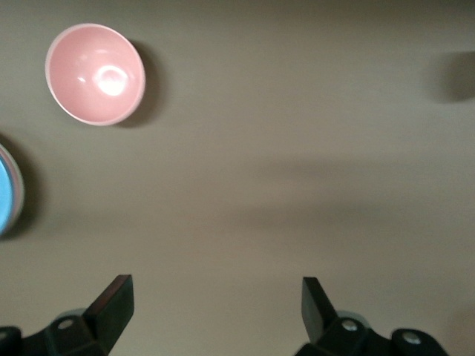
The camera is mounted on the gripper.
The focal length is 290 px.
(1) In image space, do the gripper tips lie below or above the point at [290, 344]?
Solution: Above
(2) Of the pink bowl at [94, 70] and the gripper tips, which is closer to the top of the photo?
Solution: The pink bowl at [94, 70]
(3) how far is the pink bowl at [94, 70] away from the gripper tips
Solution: Approx. 41.3 centimeters
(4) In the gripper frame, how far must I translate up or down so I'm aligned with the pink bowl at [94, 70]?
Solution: Up by 19.3 centimeters
